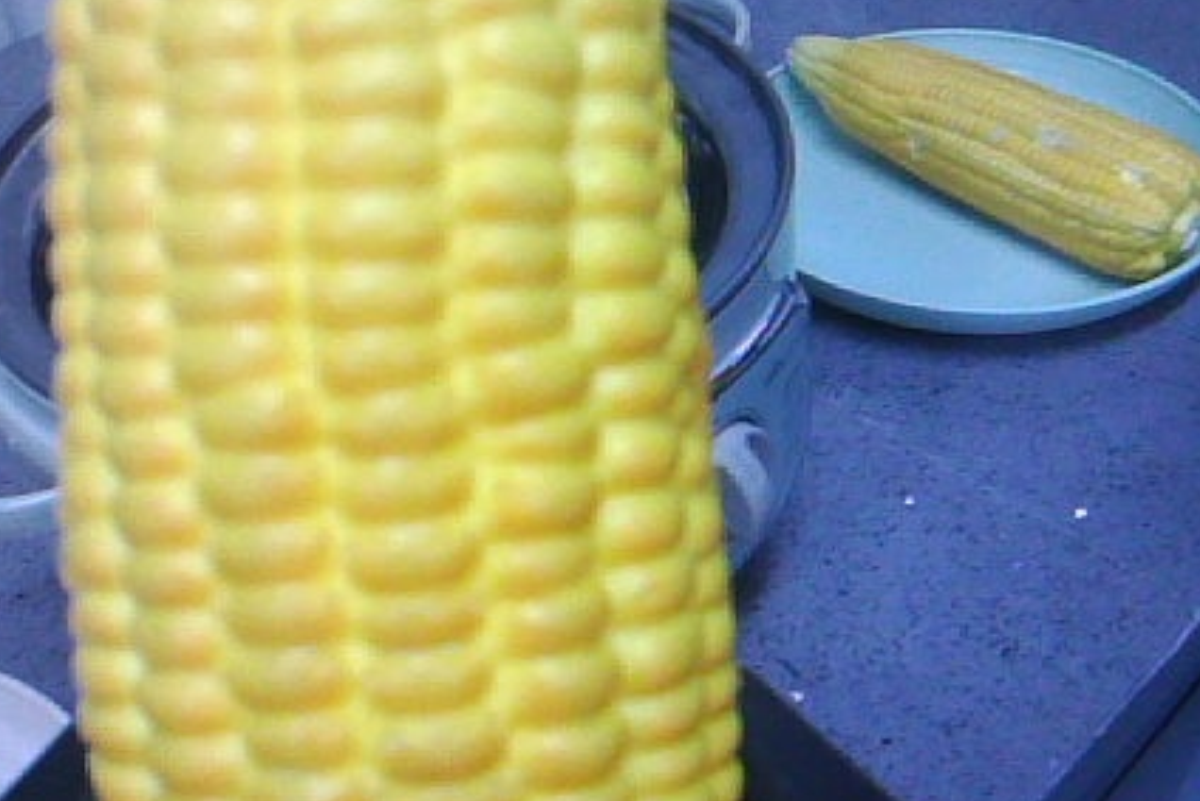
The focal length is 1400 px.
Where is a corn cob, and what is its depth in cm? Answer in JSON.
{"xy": [400, 451], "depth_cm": 8.7}
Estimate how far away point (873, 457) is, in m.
0.477
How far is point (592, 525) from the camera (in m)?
0.090
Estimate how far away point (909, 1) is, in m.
0.688
